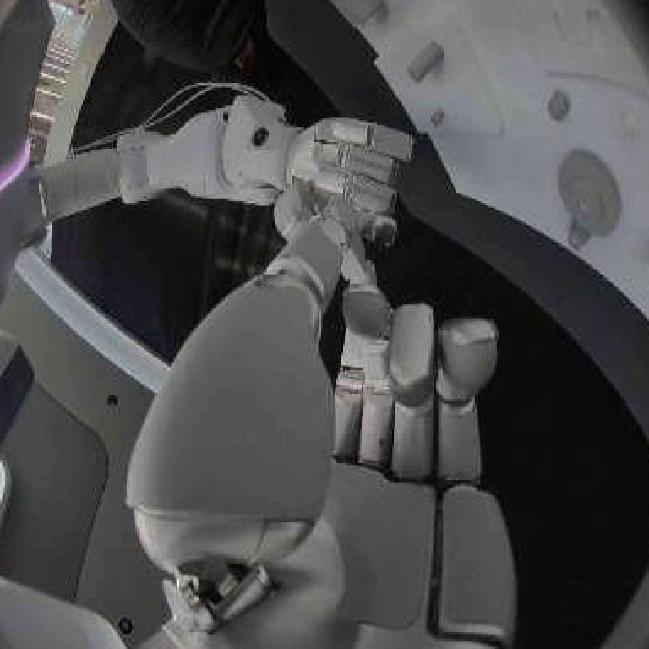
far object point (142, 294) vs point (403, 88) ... Point (142, 294)
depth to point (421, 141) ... 0.33 m
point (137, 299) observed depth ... 1.42 m
